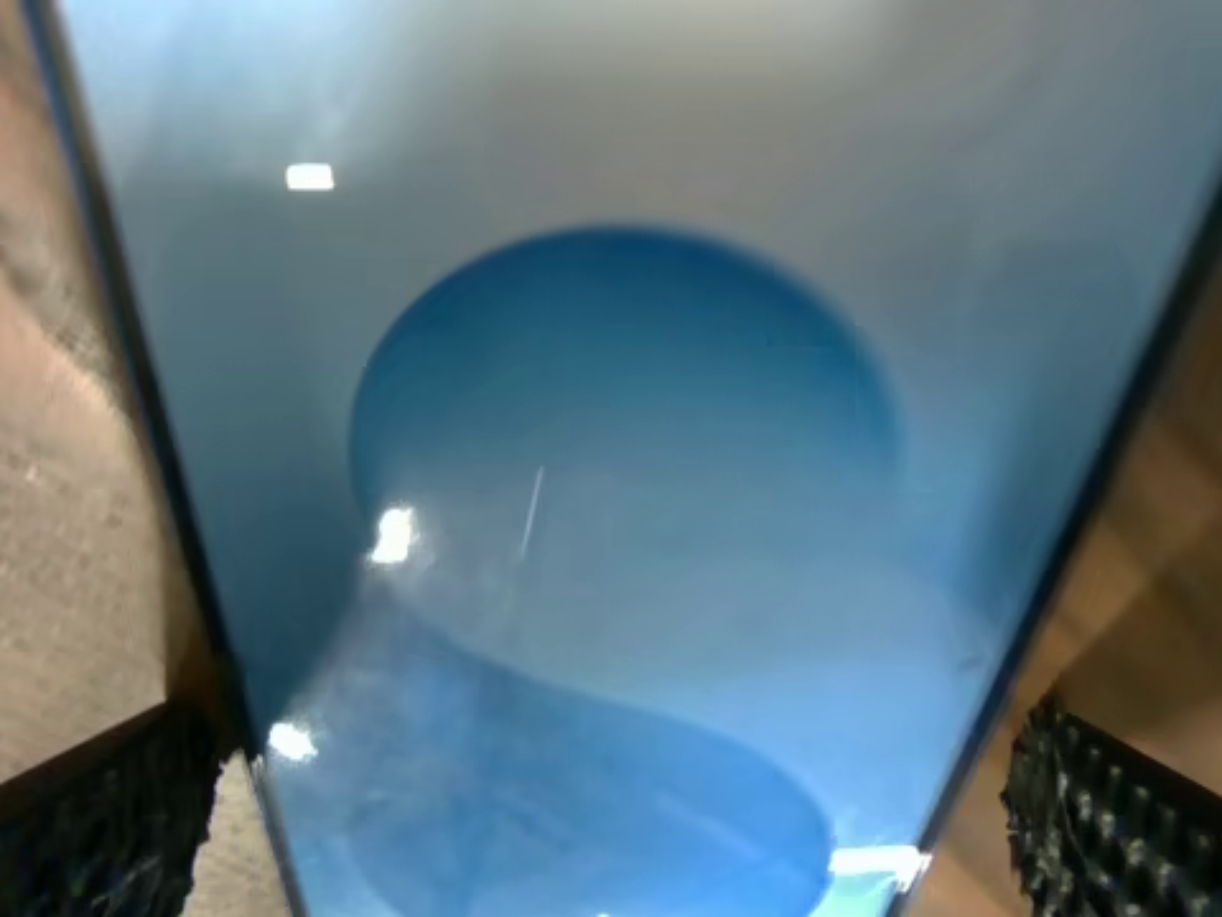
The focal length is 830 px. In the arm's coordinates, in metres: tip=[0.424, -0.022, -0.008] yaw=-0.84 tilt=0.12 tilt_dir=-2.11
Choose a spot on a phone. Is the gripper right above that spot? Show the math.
Phone: pixel (647, 304)
Going straight down, the gripper lands at: (609, 752)
Error right in the image ~ 0.002 m
Error up in the image ~ 0.058 m
Image right, in the arm's axes = (cos(yaw), sin(yaw)) = (cos(-0.84), sin(-0.84)) = (0.667, -0.745)
Image up, in the arm's axes = (-sin(yaw), cos(yaw)) = (0.745, 0.667)
Move = error right * image right + error up * image up = 0.002 * (0.667, -0.745) + 0.058 * (0.745, 0.667) = (0.045, 0.037) m
New position = tip + move = (0.424, -0.022) + (0.045, 0.037) = (0.469, 0.015) m
Length of the move = sqrt(0.045**2 + 0.037**2) = 0.058 m
Lined up (within 0.02 m)? 0.058 >= 0.02, so no
